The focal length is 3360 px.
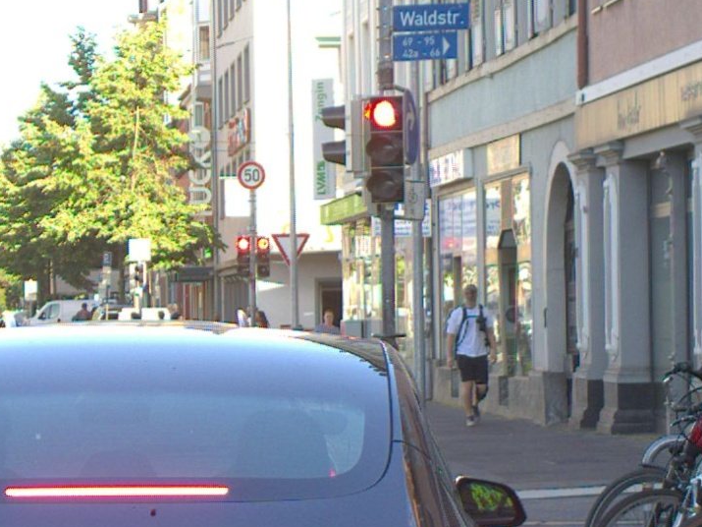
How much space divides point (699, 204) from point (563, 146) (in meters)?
9.05

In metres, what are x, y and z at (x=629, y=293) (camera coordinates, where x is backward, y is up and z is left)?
(-39.37, -0.35, -3.23)

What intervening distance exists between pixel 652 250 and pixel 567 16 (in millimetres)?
6149

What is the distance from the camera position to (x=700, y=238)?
116 ft

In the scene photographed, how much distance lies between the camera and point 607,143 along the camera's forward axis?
41.0 m

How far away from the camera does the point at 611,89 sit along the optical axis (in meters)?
39.8

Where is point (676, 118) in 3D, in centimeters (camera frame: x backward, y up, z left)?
(-3559, 150, -340)

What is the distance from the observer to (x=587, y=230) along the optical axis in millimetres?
43234

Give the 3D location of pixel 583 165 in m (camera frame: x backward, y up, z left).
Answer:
(-42.70, 1.21, -2.92)

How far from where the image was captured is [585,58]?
42286 millimetres

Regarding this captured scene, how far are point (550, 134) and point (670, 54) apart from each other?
8.75m

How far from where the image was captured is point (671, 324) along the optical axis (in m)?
37.6

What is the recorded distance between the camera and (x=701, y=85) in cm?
3447

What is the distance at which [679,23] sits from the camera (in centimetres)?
3600

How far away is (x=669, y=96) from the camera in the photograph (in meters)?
36.1
